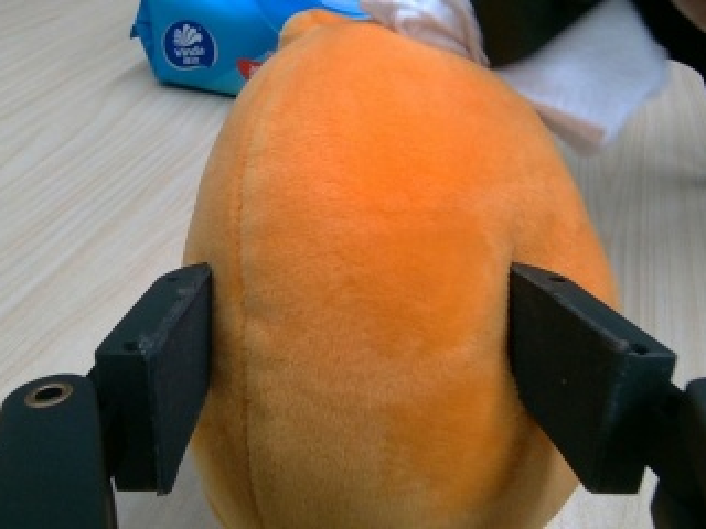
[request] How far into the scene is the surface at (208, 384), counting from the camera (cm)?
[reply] Seen from the camera, the surface at (208, 384) lies at a depth of 8.4 cm.
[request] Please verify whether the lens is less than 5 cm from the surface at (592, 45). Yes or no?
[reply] no
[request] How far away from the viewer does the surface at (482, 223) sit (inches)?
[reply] From the lens, the surface at (482, 223) is about 3.5 in away.
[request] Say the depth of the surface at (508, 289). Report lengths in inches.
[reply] The camera sees the surface at (508, 289) at a depth of 3.6 in.
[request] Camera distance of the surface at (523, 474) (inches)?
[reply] The surface at (523, 474) lies at roughly 3.4 in from the camera.
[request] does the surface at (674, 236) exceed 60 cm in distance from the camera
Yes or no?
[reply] no
